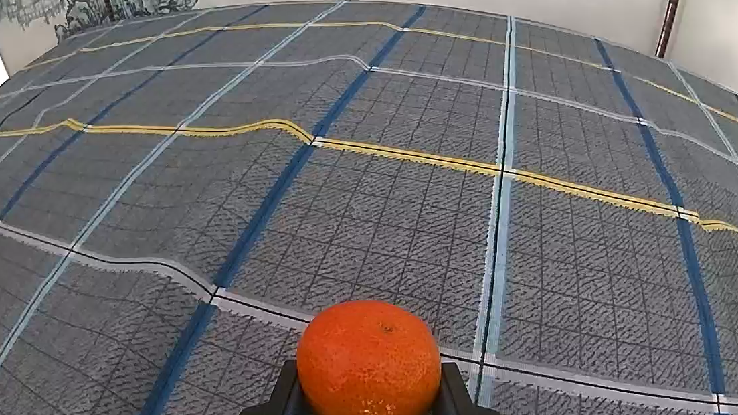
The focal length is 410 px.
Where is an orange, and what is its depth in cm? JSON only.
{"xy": [368, 361], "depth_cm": 10.1}
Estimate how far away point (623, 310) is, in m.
0.143
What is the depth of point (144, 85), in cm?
30.6
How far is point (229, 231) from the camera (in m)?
0.176
